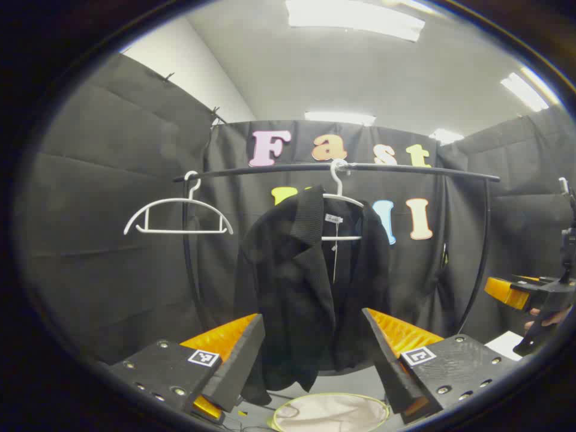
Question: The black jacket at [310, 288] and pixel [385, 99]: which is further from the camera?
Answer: pixel [385, 99]

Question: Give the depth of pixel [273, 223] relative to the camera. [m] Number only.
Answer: 0.339

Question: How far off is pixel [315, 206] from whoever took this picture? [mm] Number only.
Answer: 337

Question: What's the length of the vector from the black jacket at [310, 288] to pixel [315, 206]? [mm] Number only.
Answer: 165

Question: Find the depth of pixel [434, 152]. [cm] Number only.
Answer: 105.8

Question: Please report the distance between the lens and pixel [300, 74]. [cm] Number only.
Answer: 180.3

